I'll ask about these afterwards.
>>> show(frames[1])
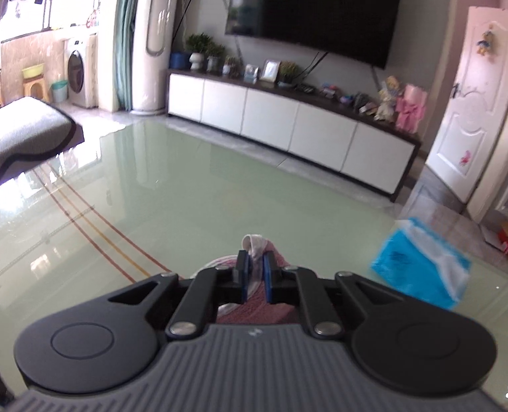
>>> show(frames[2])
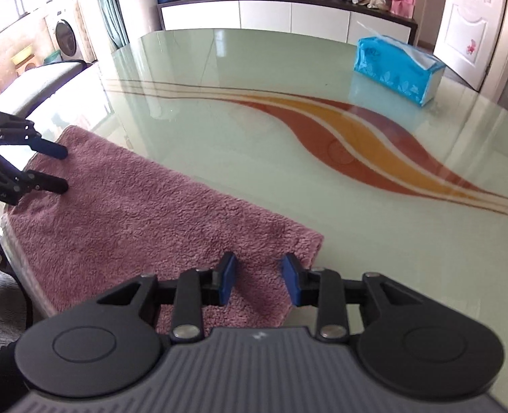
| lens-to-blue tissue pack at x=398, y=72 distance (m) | 0.281 |
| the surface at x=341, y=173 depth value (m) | 0.220 |
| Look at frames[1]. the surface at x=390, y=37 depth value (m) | 1.070 |
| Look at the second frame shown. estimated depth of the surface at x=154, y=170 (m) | 0.176 |
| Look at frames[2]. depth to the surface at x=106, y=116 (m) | 0.314 |
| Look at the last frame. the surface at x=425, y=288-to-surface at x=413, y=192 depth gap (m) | 0.051 |
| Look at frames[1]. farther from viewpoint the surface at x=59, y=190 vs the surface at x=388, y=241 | surface at x=59, y=190 |
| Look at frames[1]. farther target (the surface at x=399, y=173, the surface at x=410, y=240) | surface at x=399, y=173 |
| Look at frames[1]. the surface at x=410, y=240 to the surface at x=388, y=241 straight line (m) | 0.031 |
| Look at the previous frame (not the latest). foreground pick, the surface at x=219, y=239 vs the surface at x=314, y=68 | surface at x=219, y=239 |
